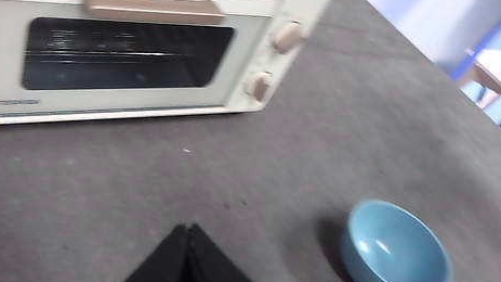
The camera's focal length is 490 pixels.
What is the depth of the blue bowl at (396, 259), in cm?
57.1
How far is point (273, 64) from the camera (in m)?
0.592
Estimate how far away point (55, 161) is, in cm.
52.3
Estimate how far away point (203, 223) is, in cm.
53.3
